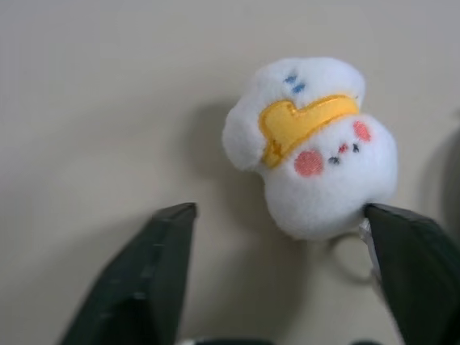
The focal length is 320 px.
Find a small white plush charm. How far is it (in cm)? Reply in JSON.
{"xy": [316, 144], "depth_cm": 10.0}
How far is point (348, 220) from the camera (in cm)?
10.4
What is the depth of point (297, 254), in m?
0.12
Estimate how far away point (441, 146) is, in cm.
14.7
